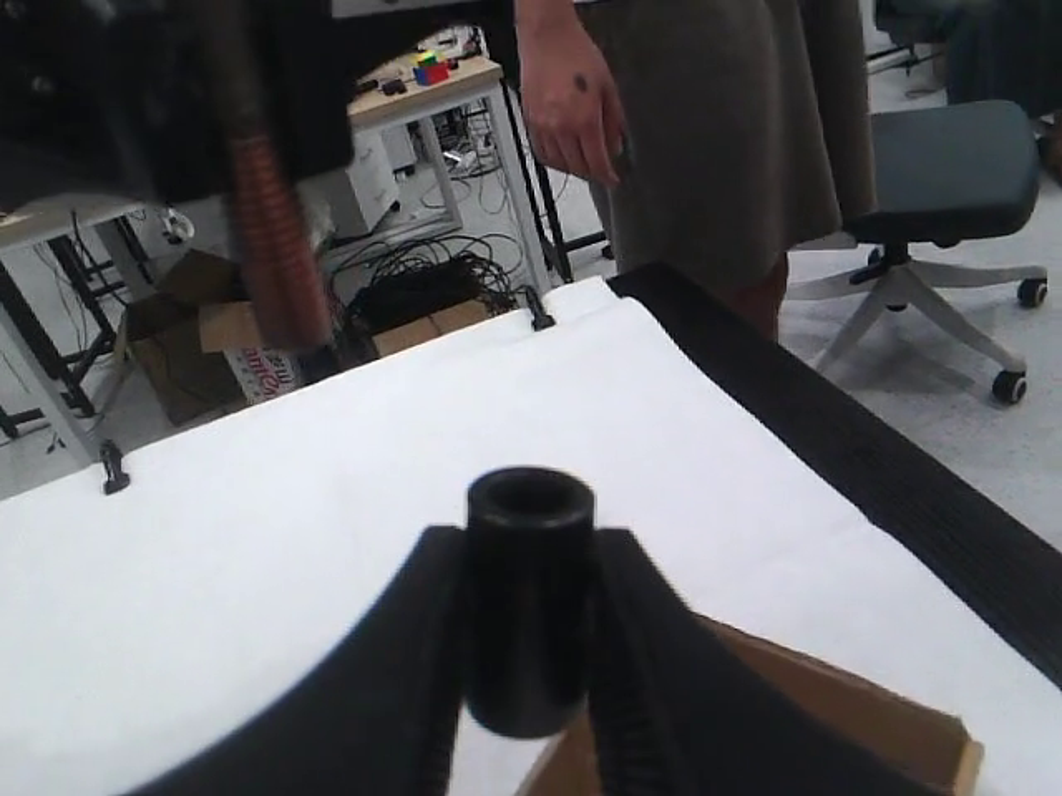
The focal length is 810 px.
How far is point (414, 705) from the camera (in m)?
0.07
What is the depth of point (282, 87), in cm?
9.6
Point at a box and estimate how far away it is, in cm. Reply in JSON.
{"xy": [863, 713], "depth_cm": 35.9}
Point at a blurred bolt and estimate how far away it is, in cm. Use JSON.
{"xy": [269, 224], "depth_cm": 10.0}
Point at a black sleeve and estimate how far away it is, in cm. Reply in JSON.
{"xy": [528, 619], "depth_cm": 10.5}
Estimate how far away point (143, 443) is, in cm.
230.1
